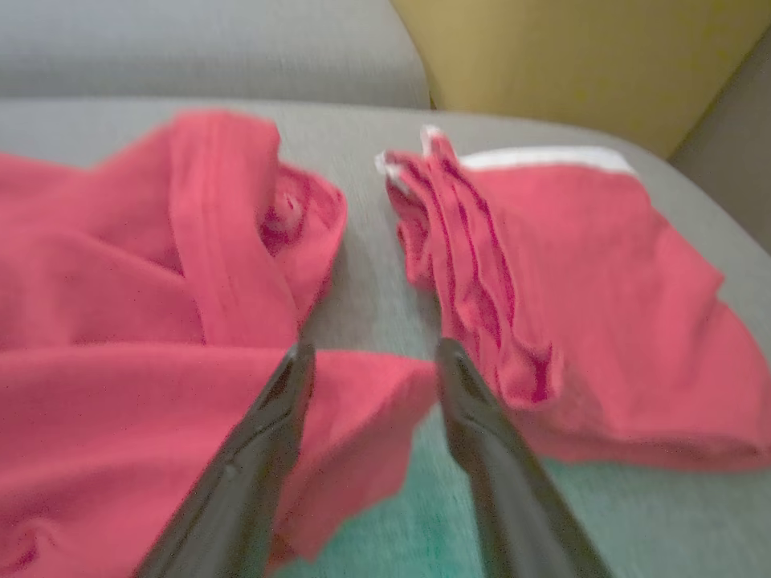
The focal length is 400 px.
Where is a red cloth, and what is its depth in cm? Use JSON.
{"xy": [616, 356], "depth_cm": 14.1}
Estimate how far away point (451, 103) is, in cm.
50.1
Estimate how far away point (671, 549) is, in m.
0.133
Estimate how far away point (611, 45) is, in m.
0.387
